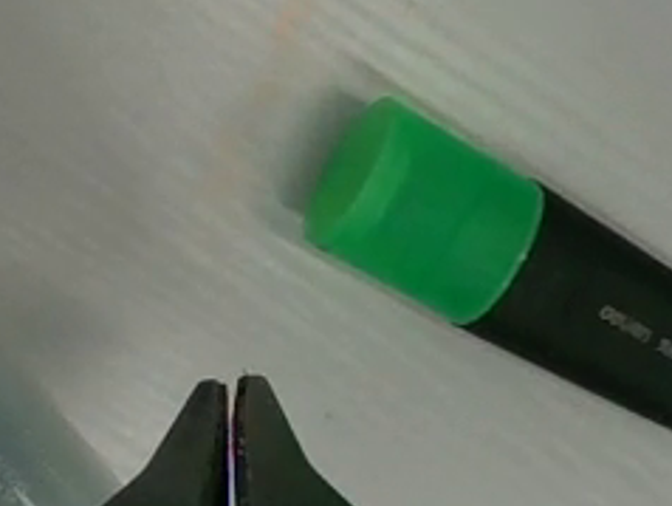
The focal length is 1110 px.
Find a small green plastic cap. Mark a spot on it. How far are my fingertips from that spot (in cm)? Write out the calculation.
Where the fingertips would meet: at (223, 403), depth: about 14.9 cm
Small green plastic cap: at (410, 204), depth: about 17.2 cm
Forward = object depth - fingertip depth = 17.2 - 14.9 = 2.3 cm
Right of the fingertips: about 2.9 cm
Down from the fingertips: about -2.8 cm
Distance = sqrt(forward^2 + right^2 + down^2) = sqrt(2.3^2 + 2.9^2 + (-2.8)^2) = 4.6 cm
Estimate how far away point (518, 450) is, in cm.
20.9
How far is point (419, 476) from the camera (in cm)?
20.4
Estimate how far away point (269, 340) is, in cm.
18.8
